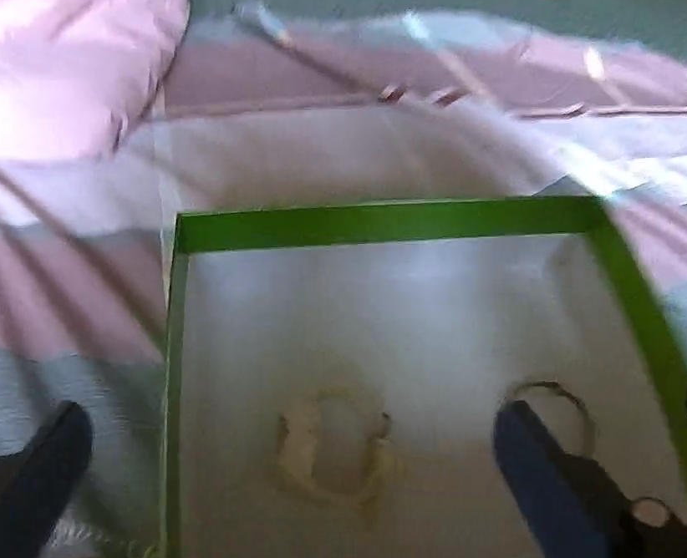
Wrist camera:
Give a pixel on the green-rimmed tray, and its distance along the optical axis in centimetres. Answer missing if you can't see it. (382, 225), 30.7 centimetres
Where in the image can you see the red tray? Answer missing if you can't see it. missing
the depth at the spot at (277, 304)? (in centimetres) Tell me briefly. I'd estimate 32.7 centimetres.
